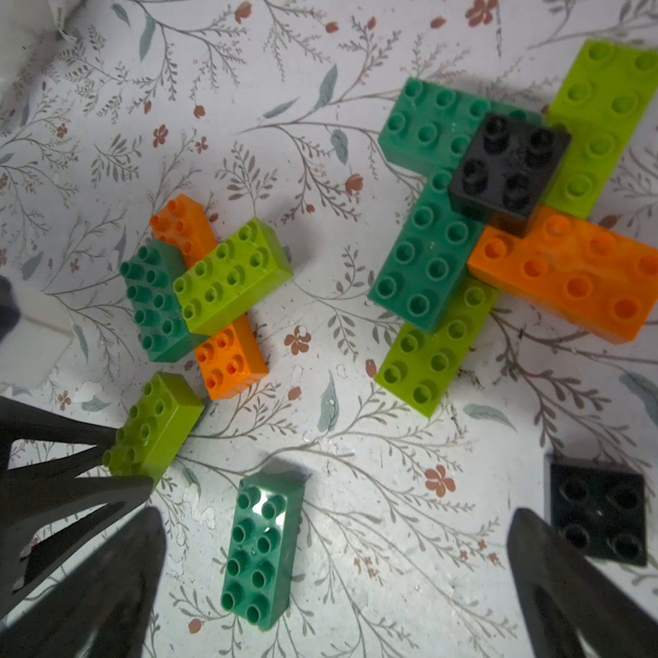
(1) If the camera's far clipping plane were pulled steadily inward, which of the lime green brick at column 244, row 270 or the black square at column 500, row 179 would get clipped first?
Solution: the lime green brick
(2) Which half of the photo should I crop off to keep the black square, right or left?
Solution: left
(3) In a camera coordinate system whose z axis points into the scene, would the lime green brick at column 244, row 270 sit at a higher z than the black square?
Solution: yes
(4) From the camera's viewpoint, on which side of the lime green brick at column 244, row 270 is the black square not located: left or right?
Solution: left
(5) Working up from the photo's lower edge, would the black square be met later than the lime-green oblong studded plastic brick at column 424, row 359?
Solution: yes
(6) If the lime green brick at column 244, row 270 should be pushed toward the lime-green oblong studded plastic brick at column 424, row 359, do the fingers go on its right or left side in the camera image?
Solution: left
